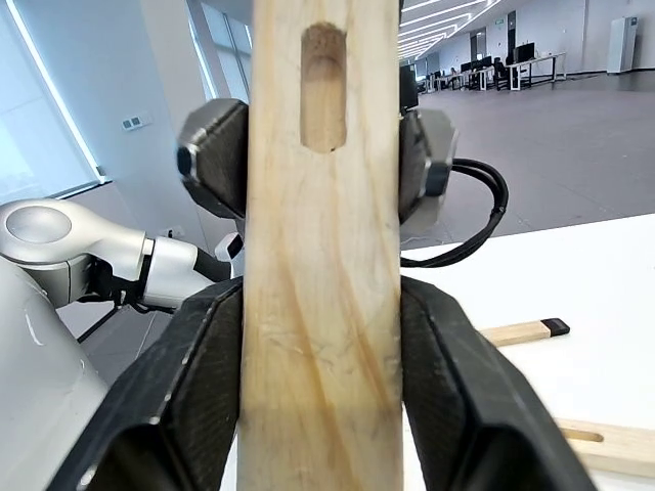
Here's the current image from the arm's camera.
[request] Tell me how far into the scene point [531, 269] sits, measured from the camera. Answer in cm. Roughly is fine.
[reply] Around 52 cm.
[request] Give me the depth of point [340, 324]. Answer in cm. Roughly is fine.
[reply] Close to 8 cm.
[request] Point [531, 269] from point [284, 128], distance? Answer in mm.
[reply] Estimated: 568 mm.
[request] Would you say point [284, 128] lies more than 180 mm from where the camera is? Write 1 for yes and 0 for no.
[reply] 0
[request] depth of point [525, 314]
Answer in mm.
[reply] I'd estimate 440 mm.
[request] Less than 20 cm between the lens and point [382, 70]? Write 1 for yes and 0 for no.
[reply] 1
